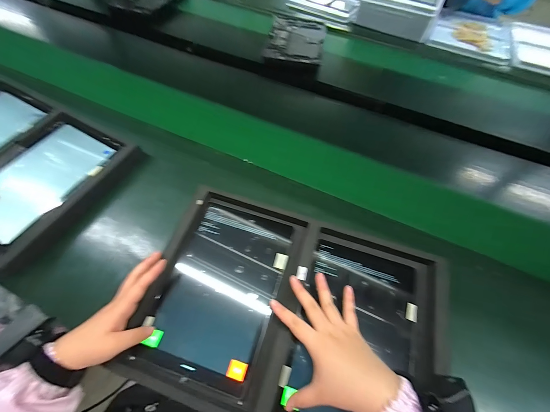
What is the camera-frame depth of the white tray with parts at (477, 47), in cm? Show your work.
Edges: (433, 26), (510, 49)
Physical size across the line of sight ~ 28.5 cm
Apparent size = sqrt((510 - 433)**2 + (49 - 26)**2) = 80 px
Focal length ~ 240 px
Depth = focal length * physical size / apparent size = 240 * 28.5 / 80 = 85.5 cm
